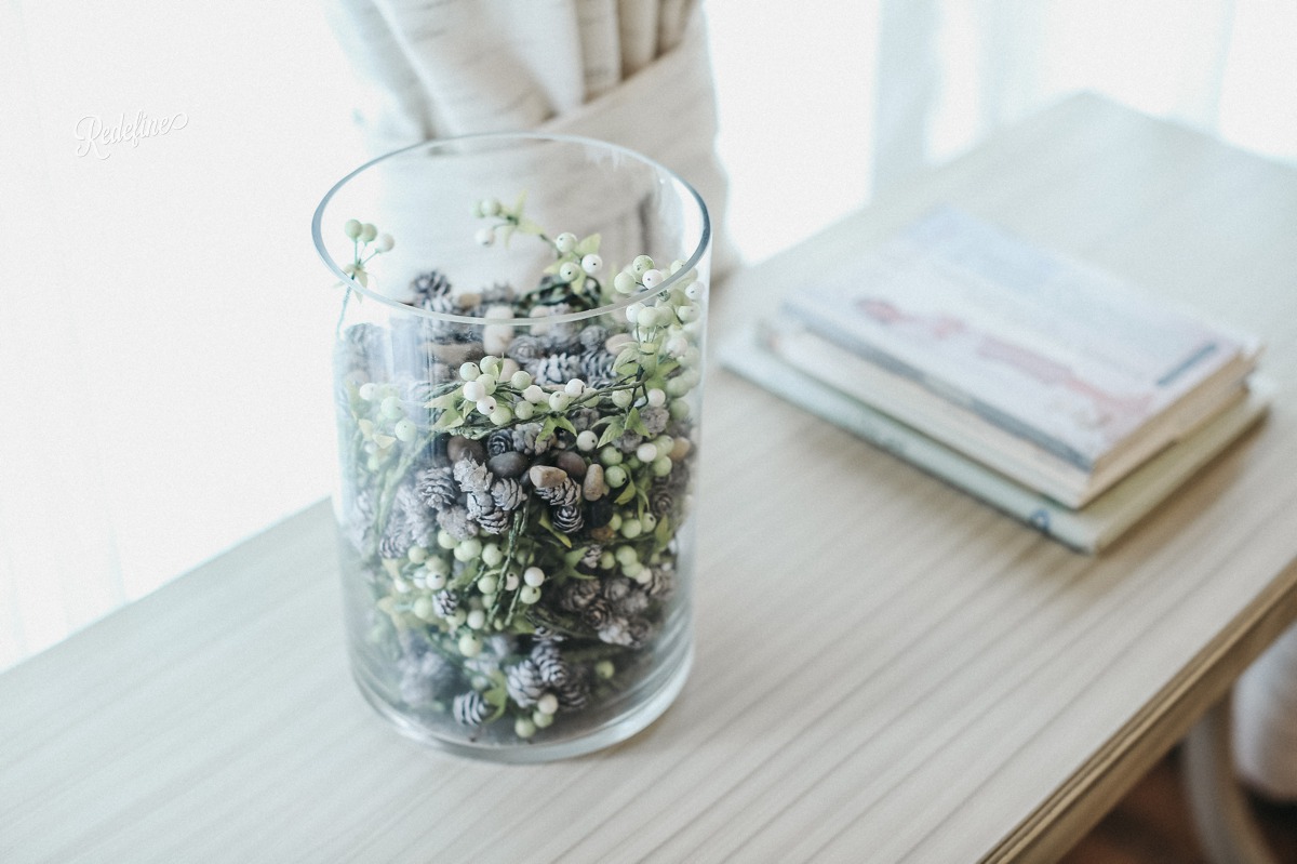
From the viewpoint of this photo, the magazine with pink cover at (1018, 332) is 0.95 meters away.
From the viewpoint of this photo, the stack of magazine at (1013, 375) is 0.92 meters away.
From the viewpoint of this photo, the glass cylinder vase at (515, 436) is 0.70 meters away.
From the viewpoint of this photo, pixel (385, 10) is 0.83 meters away.
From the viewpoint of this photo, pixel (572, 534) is 0.72 meters away.
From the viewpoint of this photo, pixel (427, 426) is 0.70 meters away.
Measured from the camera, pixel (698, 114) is 0.99 meters away.
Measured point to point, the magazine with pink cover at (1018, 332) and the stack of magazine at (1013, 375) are 0.04 meters apart.
